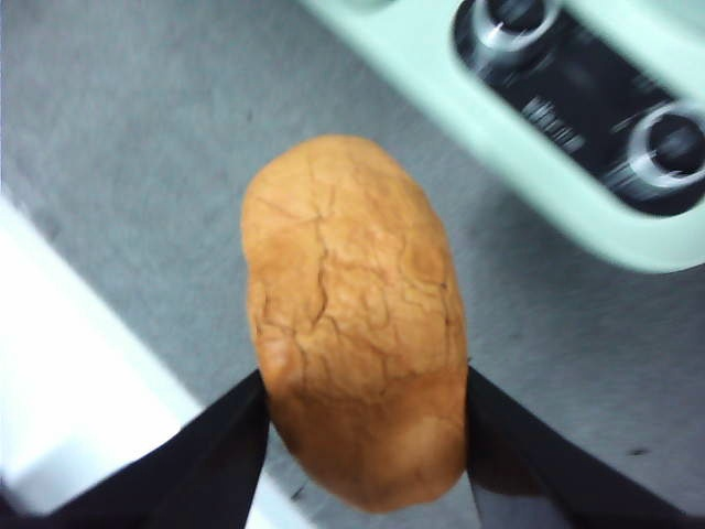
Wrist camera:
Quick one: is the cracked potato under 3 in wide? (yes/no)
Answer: yes
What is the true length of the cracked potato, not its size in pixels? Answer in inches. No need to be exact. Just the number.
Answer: 3
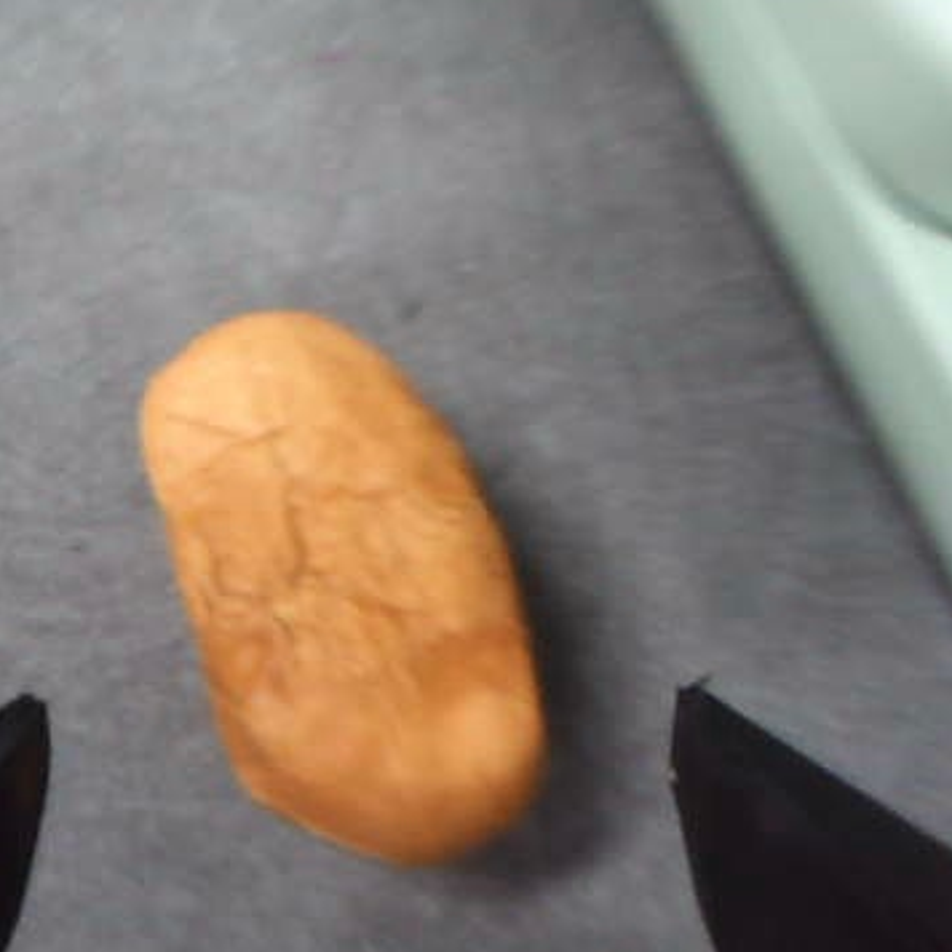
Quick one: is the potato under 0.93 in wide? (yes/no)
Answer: no
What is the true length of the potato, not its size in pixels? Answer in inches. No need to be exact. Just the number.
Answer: 3
